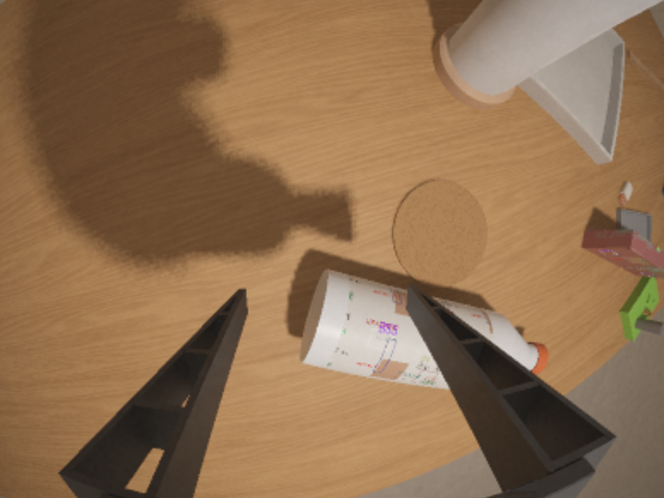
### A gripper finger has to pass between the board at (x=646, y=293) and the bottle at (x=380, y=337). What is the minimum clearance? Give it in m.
0.190 m

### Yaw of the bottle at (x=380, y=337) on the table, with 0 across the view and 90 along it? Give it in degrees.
16 deg

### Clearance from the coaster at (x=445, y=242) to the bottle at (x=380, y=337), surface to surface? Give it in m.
0.016 m

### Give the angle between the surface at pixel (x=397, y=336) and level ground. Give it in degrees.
13 deg

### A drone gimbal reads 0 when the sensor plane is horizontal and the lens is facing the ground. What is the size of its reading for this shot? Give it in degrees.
8 deg

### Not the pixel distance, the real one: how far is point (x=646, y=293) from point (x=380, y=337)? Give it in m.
0.413 m

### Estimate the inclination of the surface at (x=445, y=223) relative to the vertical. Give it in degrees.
90 deg

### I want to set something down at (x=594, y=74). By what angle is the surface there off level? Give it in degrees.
0 deg

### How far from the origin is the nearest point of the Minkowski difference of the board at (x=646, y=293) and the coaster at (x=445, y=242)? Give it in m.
0.261 m

